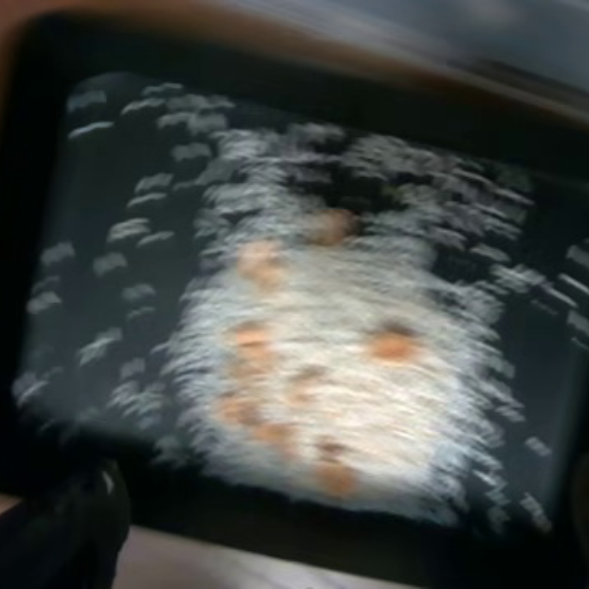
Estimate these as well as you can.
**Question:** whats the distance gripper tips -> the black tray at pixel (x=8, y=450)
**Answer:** Around 200 mm

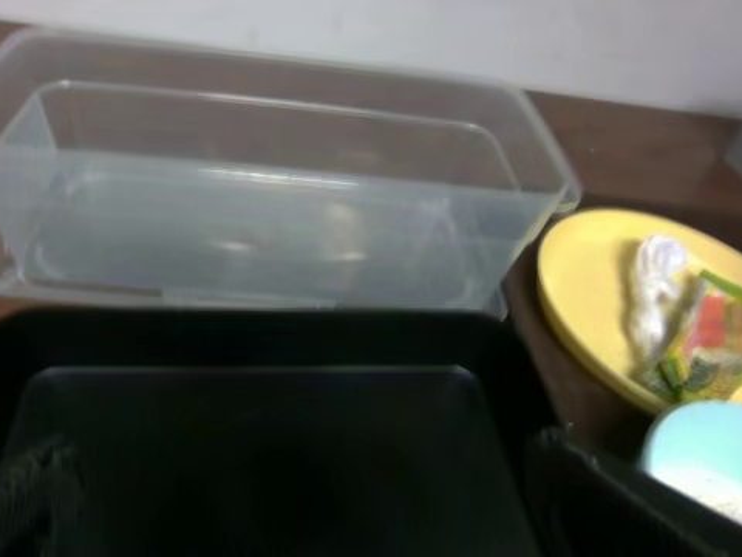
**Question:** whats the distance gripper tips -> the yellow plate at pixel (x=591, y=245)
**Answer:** Around 365 mm

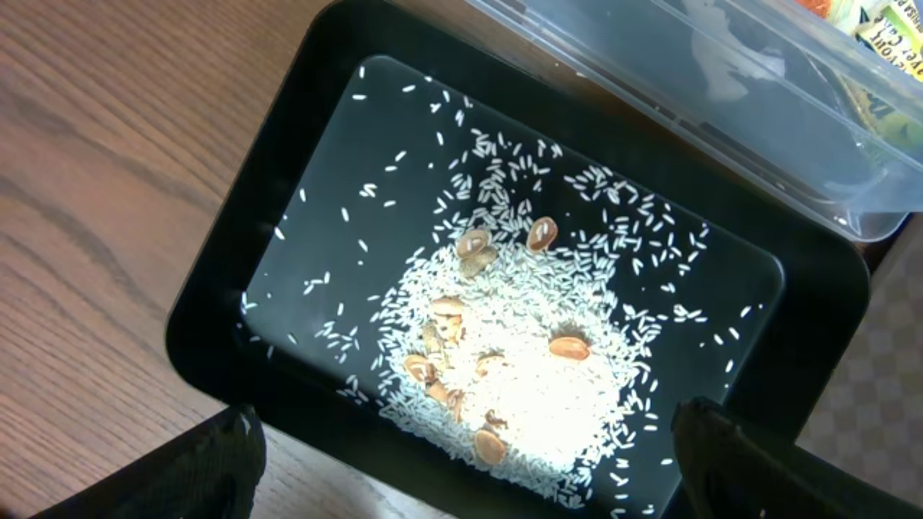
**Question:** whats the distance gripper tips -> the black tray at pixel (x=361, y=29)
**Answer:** Around 195 mm

